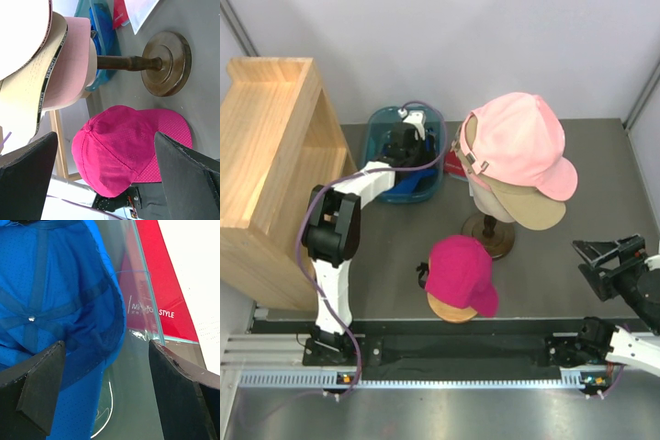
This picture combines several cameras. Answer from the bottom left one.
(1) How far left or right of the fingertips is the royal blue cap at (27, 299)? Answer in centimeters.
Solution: Looks like 8.5 centimeters to the left.
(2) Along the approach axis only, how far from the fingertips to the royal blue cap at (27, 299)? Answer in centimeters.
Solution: Approximately 6.9 centimeters.
